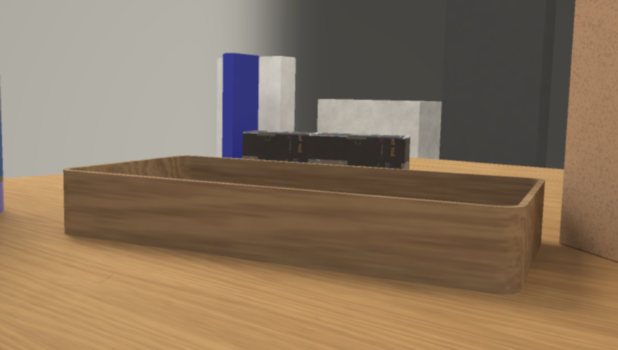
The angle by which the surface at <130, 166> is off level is 90 deg.
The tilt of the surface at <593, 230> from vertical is 0 deg.
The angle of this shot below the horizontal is 6 deg.
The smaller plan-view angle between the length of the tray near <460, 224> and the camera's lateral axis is 24 deg.
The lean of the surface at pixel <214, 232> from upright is 0 deg.
